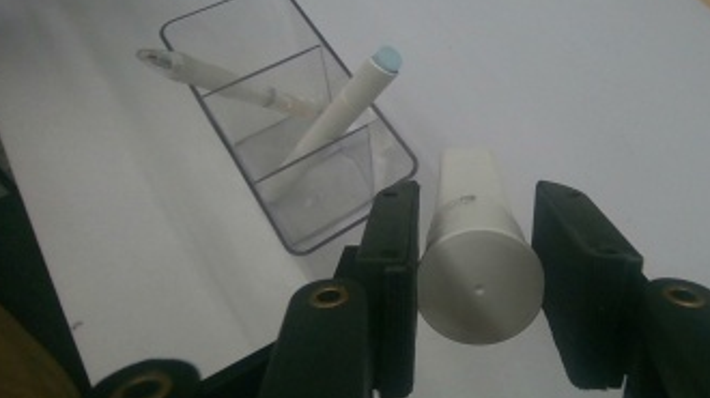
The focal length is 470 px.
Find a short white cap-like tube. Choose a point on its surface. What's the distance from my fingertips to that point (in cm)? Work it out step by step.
Where the fingertips would meet: pixel (462, 216), depth ≈ 11.2 cm
Short white cap-like tube: pixel (480, 269), depth ≈ 8.9 cm
Forward = object depth - fingertip depth = 8.9 - 11.2 = -2.3 cm
Right of the fingertips ≈ 0.2 cm
Down from the fingertips ≈ 0.9 cm
Total distance = sqrt(forward^2 + right^2 + down^2) = sqrt((-2.3)^2 + 0.2^2 + 0.9^2) = 2.5 cm
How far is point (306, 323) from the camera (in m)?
0.06
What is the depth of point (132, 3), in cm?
34.7
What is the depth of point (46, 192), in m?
0.28
